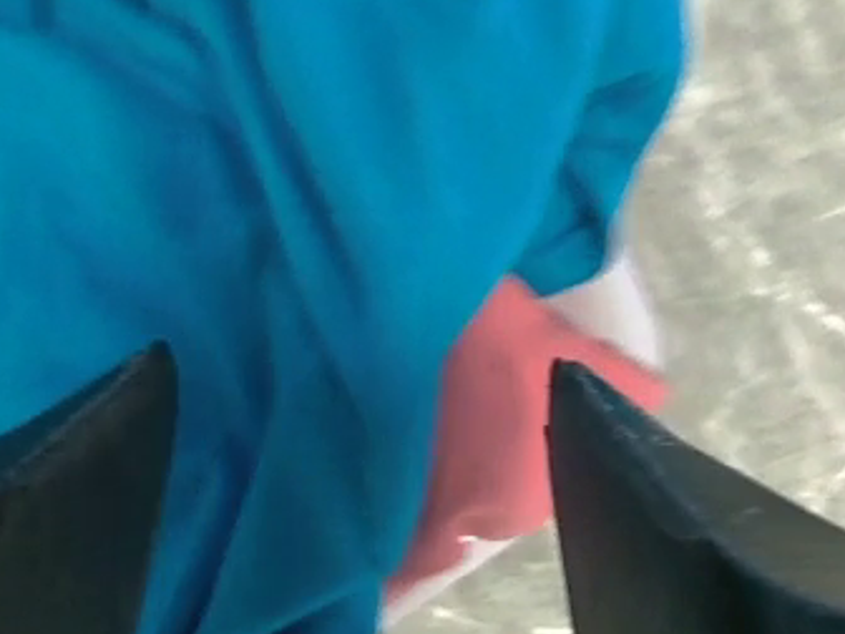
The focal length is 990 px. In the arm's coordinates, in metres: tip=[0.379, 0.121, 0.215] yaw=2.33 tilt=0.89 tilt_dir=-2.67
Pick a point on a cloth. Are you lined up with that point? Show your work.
Cloth: at (114, 147)
Spot straight below the gripper: (195, 286)
Error right in the picture ≈ -0.032 m
Error up in the picture ≈ 0.040 m
Picture right, in the arm's axes = (cos(yaw), sin(yaw)) = (cos(2.33), sin(2.33)) = (-0.688, 0.725)
Picture up, in the arm's axes = (-sin(yaw), cos(yaw)) = (-0.725, -0.688)
Move = error right × picture right + error up × picture up = -0.032 × (-0.688, 0.725) + 0.040 × (-0.725, -0.688) = (-0.007, -0.051) m
Target = tip + move = (0.379, 0.121) + (-0.007, -0.051) = (0.372, 0.070) m
Length of the move = √((-0.007)² + (-0.051)²) = 0.051 m
Lined up (within 0.02 m)? 0.051 ≥ 0.02, so no
